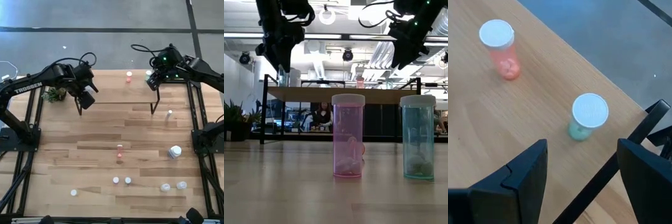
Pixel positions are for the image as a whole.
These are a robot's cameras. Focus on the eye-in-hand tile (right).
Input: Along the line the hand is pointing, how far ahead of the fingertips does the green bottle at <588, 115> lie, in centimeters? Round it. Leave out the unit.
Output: 4
